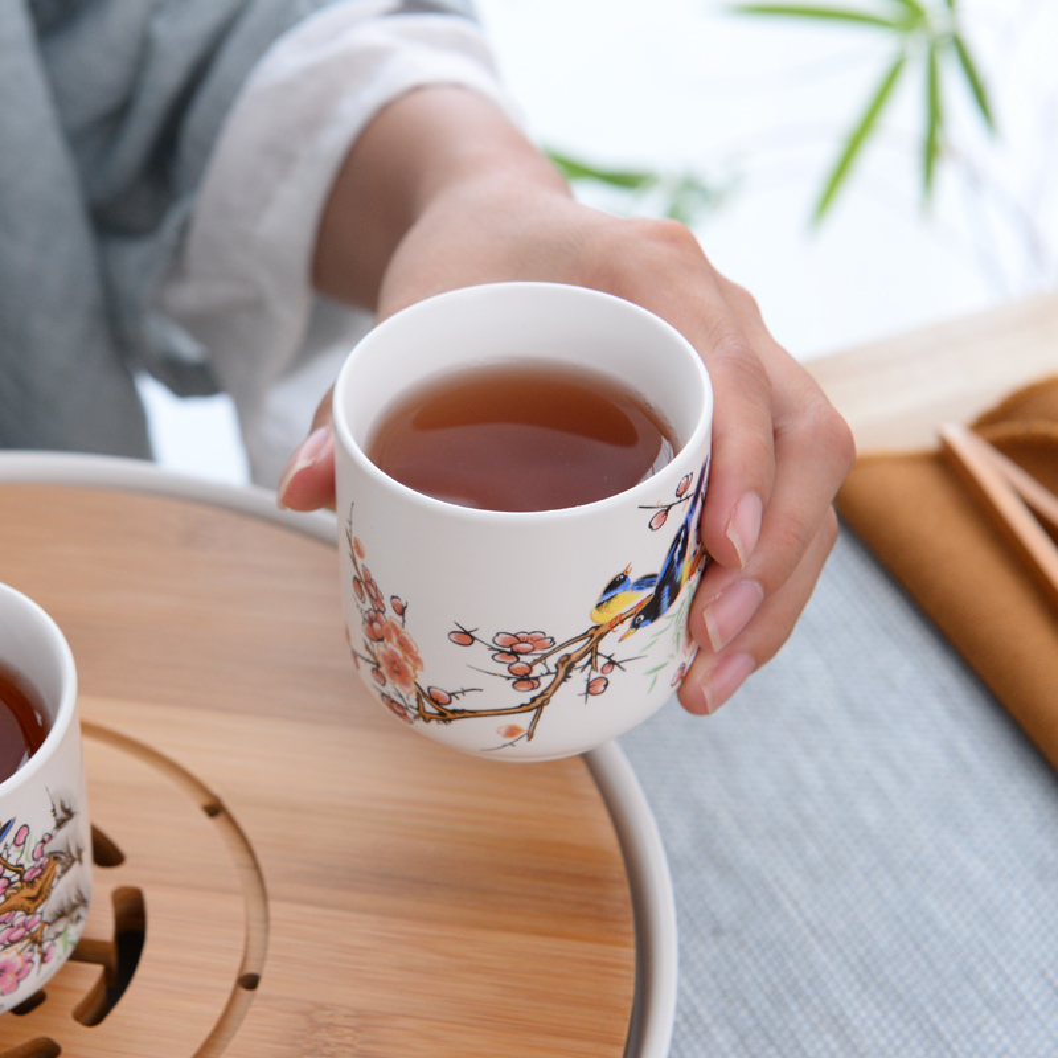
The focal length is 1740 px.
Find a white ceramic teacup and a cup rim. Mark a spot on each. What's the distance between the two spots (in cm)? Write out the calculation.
White ceramic teacup: at (520, 577), depth ≈ 31.9 cm
Cup rim: at (515, 516), depth ≈ 31.1 cm
Difference in the image plane ≈ 1.1 cm
Depth difference = 31.9 - 31.1 = 0.8 cm
Straight-line distance = √(difference in the image plane² + depth difference²) = √(1.1² + 0.8²) = 1.4 cm
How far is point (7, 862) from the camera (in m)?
0.317
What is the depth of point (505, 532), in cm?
31.3
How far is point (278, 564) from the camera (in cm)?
43.5
